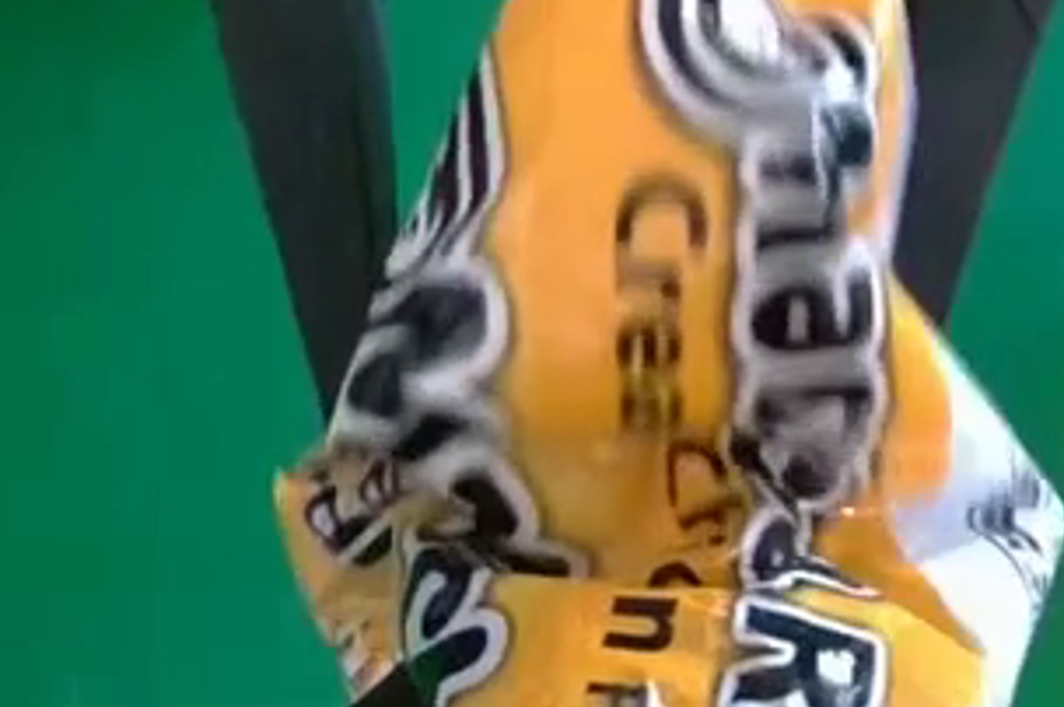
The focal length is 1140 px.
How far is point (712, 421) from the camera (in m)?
0.073
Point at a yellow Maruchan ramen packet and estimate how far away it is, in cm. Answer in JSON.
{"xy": [673, 512], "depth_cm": 7.5}
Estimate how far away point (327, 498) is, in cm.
8.7
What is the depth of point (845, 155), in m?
0.071
